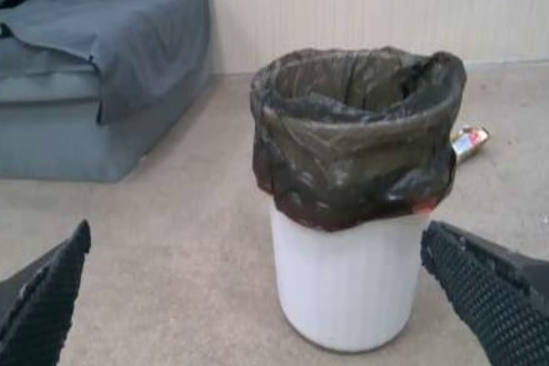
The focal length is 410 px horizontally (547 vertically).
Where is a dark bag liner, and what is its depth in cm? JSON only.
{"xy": [353, 150], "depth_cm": 41.8}
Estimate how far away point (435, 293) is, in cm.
61.9
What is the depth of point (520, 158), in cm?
90.3
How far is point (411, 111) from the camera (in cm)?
41.8
